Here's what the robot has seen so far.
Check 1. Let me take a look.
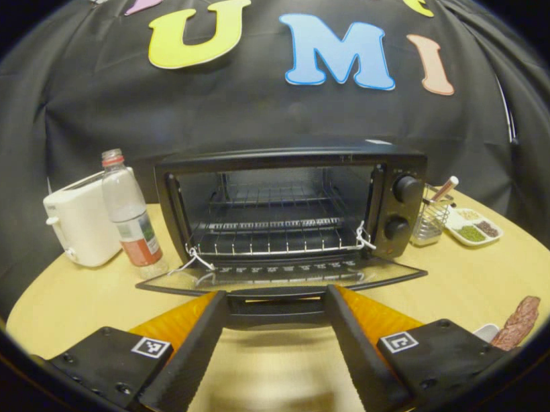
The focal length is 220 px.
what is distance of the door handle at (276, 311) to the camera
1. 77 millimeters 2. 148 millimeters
2
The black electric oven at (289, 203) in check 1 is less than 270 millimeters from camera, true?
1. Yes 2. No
2
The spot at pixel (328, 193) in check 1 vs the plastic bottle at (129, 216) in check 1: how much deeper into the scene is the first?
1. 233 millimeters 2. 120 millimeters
1
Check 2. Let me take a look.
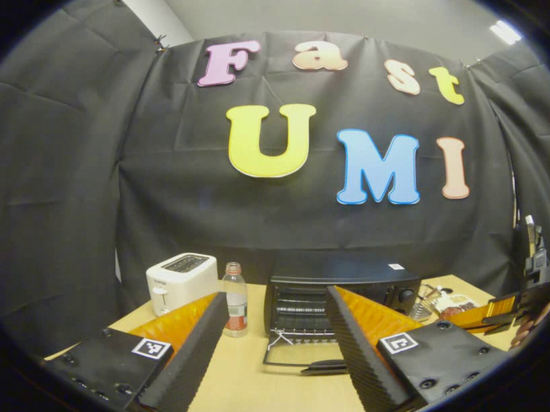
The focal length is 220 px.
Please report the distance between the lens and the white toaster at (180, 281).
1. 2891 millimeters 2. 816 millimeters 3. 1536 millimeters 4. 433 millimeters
4
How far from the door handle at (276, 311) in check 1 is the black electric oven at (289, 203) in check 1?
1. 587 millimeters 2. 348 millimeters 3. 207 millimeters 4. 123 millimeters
2
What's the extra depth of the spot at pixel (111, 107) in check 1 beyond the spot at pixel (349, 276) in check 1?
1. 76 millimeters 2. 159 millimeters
2
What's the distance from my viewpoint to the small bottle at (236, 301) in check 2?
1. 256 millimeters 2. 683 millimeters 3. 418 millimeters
3
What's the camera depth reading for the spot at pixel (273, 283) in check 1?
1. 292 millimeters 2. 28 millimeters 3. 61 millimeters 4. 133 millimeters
1
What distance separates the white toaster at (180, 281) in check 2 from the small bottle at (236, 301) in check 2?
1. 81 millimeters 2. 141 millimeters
2
